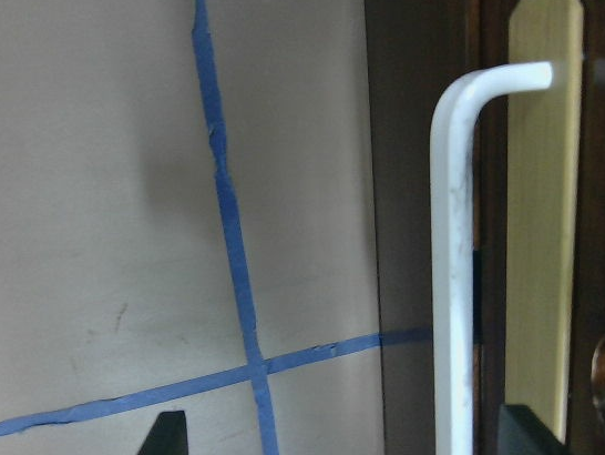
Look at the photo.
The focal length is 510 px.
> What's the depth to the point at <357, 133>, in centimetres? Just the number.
29.9
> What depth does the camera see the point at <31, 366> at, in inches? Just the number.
11.1
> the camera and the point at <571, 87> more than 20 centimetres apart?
no
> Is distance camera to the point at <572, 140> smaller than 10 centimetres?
no
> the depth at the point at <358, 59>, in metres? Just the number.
0.291
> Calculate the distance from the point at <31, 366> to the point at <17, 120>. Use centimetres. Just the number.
13.3
